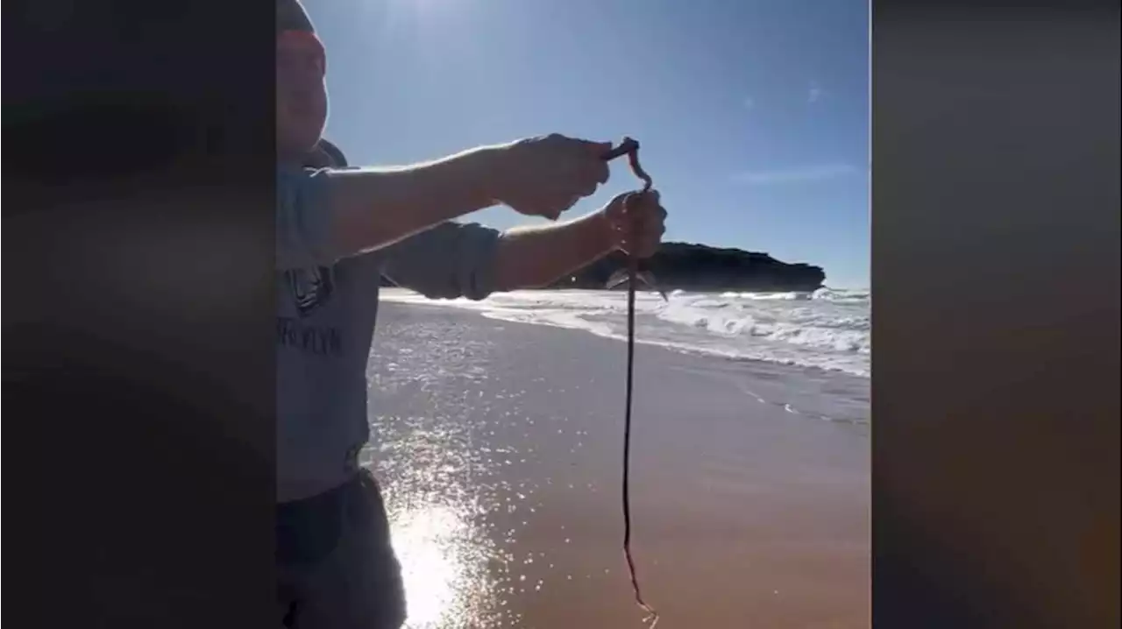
At what distance from the camera does the gray hooded sweatshirt @ (347,320) appear?
(A) 392 centimeters (B) 257 centimeters (C) 169 centimeters (D) 111 centimeters
(C)
